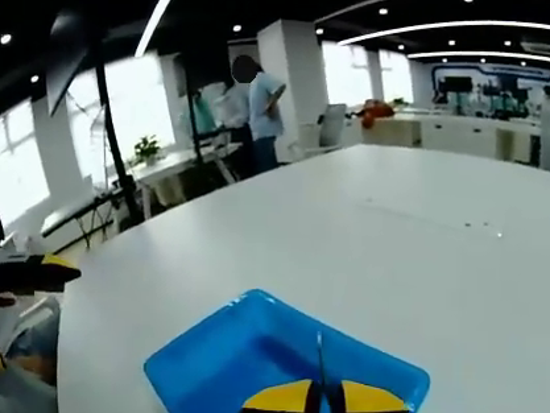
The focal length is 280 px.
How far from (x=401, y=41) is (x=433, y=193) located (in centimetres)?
561.3

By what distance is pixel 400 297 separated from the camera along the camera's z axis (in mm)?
256

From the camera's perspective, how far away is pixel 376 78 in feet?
16.98

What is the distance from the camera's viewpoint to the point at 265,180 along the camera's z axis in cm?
82.3

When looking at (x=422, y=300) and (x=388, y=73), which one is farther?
(x=388, y=73)

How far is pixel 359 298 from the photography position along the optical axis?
0.27m

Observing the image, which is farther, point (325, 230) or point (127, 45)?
point (127, 45)

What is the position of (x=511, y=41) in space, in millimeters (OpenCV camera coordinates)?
(3885, -3224, 2943)

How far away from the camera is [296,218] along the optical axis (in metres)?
0.51

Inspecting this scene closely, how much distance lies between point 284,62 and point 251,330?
154.38 inches

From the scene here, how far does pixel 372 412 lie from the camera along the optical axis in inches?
2.55

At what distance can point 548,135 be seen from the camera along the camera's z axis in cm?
83.4

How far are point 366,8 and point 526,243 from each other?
4394 mm

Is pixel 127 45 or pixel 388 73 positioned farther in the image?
pixel 388 73

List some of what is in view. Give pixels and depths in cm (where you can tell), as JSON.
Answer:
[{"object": "tweezers", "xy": [321, 372]}, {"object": "container", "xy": [227, 364], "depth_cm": 21.3}]

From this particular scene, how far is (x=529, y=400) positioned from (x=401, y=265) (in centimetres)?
22.0

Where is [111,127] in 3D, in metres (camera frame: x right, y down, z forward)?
(-0.540, -0.271, 0.774)

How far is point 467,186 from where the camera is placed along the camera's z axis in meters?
0.51
